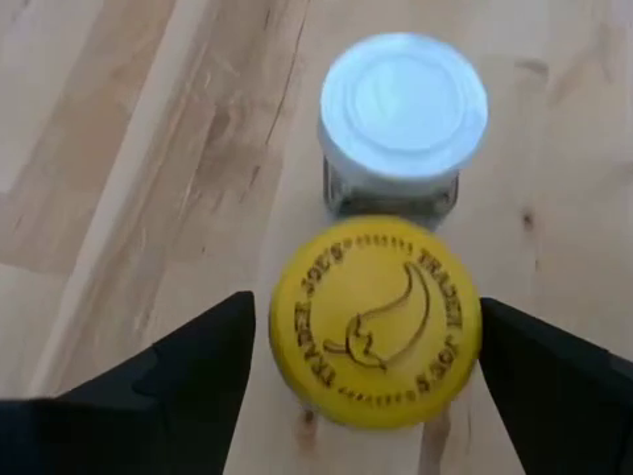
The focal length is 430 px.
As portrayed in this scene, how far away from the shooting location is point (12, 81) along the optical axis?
24.6 cm

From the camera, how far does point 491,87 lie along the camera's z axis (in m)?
0.24

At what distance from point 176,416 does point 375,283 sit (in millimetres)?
49

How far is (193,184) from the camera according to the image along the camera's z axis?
0.22 metres

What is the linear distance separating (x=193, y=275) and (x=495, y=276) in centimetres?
14.8

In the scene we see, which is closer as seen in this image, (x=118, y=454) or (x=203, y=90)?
(x=118, y=454)

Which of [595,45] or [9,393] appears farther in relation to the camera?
[595,45]

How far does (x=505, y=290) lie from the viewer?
8.07 inches

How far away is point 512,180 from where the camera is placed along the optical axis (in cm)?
22.2

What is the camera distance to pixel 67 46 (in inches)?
9.92

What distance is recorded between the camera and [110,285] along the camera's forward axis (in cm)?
20.9

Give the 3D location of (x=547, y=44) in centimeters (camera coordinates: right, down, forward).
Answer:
(13.6, -11.3, 24.7)

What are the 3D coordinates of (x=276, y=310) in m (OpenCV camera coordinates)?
(-0.009, 0.016, 0.096)

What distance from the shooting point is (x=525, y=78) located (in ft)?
0.79

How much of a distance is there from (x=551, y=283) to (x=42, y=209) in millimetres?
259

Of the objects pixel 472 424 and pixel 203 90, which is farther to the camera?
pixel 203 90

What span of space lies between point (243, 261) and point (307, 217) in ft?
0.13

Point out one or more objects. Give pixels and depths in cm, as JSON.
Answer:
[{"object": "white-lidded jar", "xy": [404, 108], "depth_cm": 11.1}, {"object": "yellow-lidded jar", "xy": [373, 323], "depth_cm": 9.2}]
